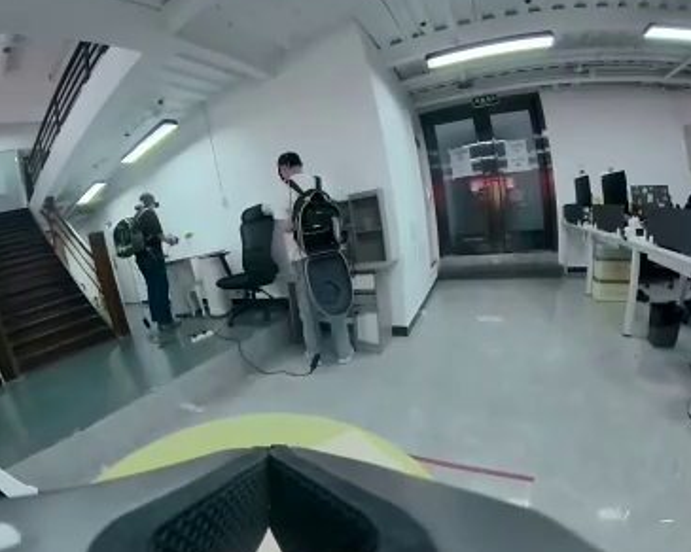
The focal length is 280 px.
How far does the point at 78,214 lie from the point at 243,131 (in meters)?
4.63

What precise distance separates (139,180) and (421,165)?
4.22 m

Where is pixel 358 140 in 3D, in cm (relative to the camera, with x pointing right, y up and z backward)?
(14.4, 115.5, -241.0)

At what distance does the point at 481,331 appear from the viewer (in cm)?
254.2

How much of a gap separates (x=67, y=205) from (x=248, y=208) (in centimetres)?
429.7

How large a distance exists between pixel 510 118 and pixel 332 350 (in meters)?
4.28

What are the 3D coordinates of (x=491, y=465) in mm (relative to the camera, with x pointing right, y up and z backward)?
(709, -829, -1130)

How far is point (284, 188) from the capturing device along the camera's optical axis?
2762mm

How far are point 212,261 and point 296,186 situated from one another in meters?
1.44

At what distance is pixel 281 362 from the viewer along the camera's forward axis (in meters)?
2.32

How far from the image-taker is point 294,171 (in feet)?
7.02

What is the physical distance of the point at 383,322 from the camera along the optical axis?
240.0cm

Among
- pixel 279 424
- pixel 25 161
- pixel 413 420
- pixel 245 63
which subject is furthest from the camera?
pixel 25 161

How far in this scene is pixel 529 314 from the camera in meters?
2.79

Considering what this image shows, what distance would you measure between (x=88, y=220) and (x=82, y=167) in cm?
211.3

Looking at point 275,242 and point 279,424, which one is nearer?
point 279,424

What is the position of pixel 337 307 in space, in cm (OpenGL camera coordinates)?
(-5.1, -22.6, -209.1)

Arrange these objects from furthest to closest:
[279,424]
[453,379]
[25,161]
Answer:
1. [25,161]
2. [453,379]
3. [279,424]

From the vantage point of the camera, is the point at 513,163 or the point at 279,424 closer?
the point at 279,424

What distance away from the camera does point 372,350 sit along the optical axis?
2370mm

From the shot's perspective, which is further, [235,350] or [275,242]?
[275,242]

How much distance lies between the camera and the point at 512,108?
3.96 m

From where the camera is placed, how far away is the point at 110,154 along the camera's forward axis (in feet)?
10.37
